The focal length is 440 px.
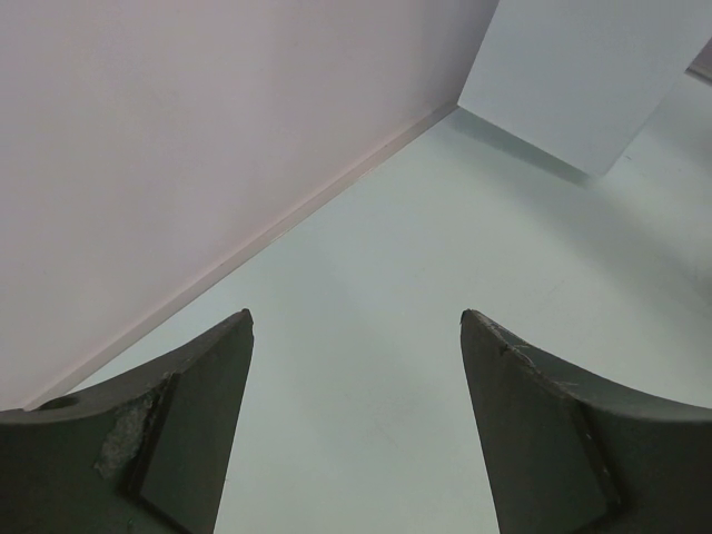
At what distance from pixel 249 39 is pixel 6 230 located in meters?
0.314

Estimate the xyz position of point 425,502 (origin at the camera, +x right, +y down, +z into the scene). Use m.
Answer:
(0.071, 0.249, 0.464)

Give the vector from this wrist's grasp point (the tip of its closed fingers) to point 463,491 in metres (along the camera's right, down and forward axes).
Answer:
(0.113, 0.218, 0.312)

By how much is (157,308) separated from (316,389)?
0.915ft

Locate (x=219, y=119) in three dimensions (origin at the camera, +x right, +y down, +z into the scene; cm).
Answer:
(-15.9, -17.1, 49.0)

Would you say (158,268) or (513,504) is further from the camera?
(158,268)

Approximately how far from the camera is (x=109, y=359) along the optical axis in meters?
0.620

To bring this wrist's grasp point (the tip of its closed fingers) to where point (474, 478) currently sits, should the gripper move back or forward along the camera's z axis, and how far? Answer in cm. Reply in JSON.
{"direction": "forward", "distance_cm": 31.6}

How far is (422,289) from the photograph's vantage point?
56.9cm

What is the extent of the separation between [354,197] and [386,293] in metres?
0.165

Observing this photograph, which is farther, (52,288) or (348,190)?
(348,190)

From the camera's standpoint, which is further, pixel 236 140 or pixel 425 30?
pixel 425 30

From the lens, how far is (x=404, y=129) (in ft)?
2.271

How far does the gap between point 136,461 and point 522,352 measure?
0.083m

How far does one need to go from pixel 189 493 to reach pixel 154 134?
44.7 cm

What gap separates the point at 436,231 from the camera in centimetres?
60.0

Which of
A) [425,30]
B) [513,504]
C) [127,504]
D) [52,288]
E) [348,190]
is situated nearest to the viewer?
[127,504]

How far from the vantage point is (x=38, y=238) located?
1.502ft

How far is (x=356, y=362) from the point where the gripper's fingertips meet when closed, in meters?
0.407

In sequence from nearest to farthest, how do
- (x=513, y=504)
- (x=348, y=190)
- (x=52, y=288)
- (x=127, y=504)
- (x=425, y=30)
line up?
(x=127, y=504) < (x=513, y=504) < (x=52, y=288) < (x=425, y=30) < (x=348, y=190)

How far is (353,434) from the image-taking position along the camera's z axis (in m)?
0.509

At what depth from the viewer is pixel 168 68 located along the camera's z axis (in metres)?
0.419

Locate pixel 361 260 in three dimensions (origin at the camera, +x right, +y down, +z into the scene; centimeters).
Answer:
(0.2, -1.3, 60.5)

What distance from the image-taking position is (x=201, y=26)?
1.347ft

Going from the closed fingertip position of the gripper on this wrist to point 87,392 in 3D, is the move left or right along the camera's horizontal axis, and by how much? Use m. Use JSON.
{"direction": "left", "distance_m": 0.051}

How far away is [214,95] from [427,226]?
315 millimetres

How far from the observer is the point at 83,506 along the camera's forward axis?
0.208 feet
